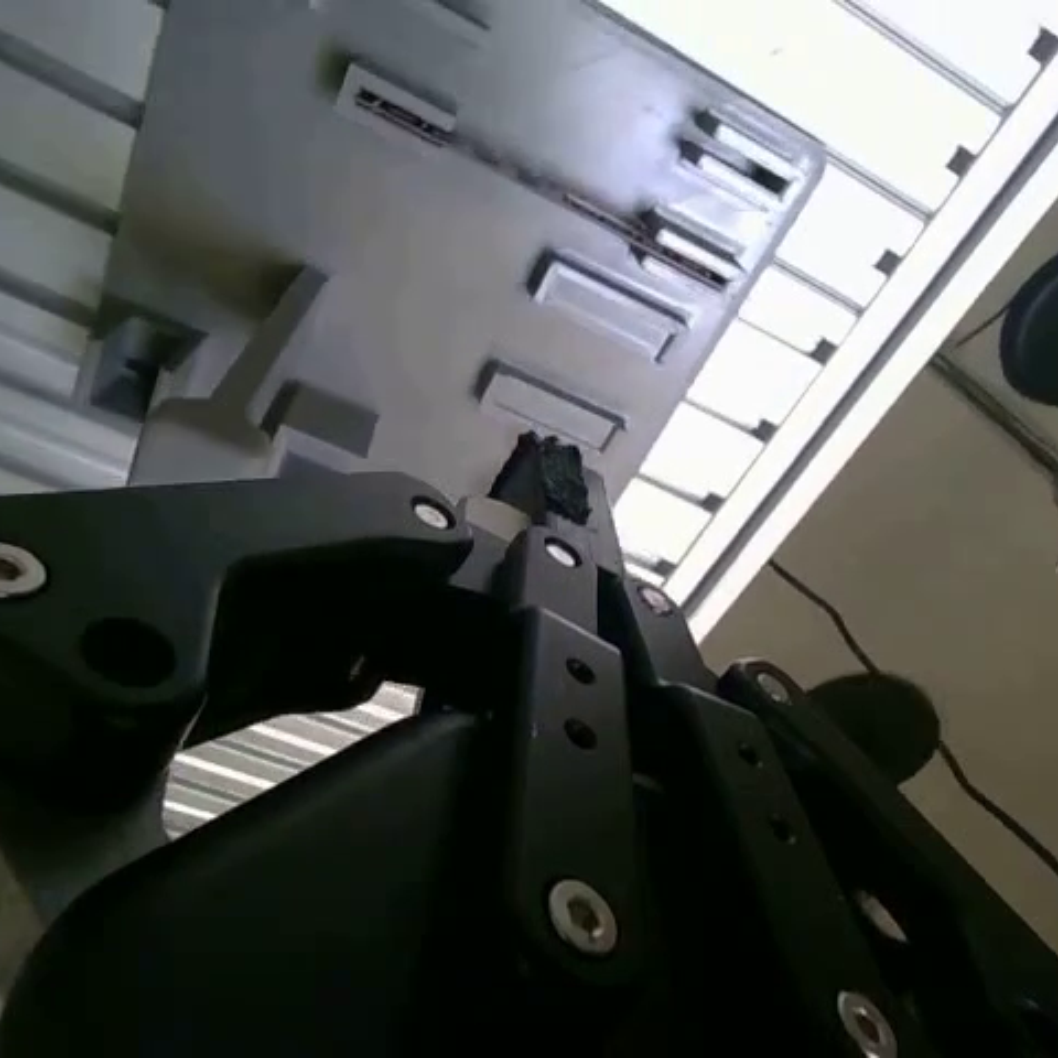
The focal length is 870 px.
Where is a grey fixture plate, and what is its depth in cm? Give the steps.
Pixel: (254, 181)
Endpoints: (148, 106), (722, 328)
Apparent size = √((722 - 148)² + (328 - 106)²) = 615 px
Actual size ≈ 21.4 cm
Distance = focal length · actual size / apparent size = 870 · 21.4 / 615 = 30.3 cm
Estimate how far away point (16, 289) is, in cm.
32.5
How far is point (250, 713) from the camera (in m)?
0.10
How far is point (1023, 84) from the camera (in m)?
0.29
